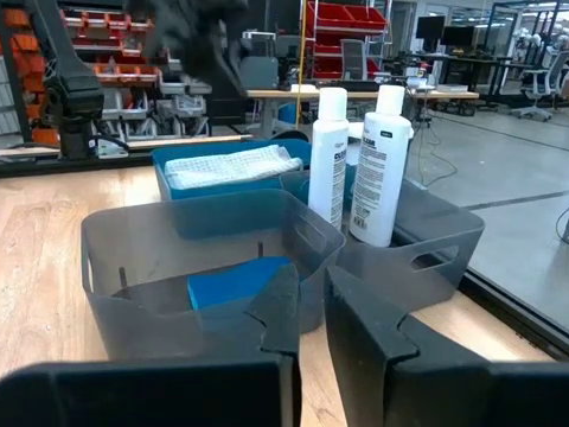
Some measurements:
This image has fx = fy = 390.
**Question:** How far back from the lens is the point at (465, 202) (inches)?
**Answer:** ~114.3 inches

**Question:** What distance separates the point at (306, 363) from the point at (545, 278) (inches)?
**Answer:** ~86.1 inches

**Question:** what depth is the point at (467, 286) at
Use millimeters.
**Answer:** ~382 millimeters

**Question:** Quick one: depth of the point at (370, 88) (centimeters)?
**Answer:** ~263.8 centimeters

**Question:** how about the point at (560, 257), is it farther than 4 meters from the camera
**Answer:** nope

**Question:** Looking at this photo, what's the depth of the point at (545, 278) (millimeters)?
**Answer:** ~2000 millimeters

